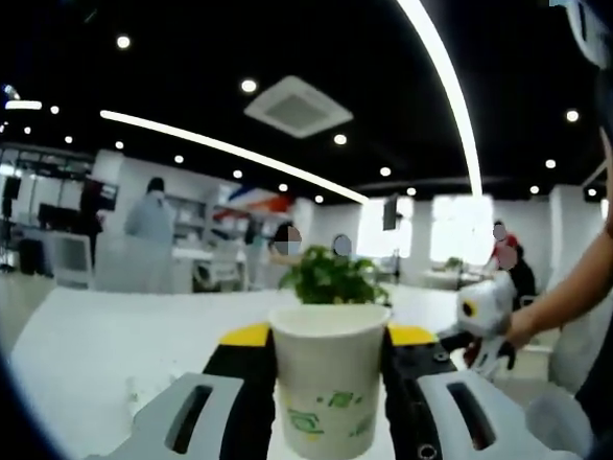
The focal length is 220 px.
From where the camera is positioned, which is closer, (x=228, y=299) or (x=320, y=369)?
(x=320, y=369)

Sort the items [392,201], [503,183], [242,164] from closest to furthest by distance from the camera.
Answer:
[392,201] < [503,183] < [242,164]

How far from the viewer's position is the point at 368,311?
10.6 cm

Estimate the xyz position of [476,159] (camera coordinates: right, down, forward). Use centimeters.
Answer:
(259.6, -110.3, 256.0)

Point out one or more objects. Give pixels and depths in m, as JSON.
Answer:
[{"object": "upright cup", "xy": [329, 382], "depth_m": 0.076}]

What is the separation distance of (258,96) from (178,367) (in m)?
2.381

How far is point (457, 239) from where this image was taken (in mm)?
4335

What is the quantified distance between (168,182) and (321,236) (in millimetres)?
4614

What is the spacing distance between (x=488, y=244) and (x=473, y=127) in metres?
2.932

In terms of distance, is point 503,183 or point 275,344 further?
point 503,183

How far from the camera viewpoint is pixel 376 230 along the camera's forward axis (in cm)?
577.1

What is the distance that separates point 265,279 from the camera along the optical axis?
5.704ft

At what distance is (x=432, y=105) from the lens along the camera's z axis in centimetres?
210.7

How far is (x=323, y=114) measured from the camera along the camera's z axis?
2245mm

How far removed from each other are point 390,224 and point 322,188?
4613 millimetres

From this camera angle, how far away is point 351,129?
313.5 cm

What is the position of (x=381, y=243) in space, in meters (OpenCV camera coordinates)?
(1.964, 0.343, 5.590)

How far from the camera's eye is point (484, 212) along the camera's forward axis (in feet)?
12.985
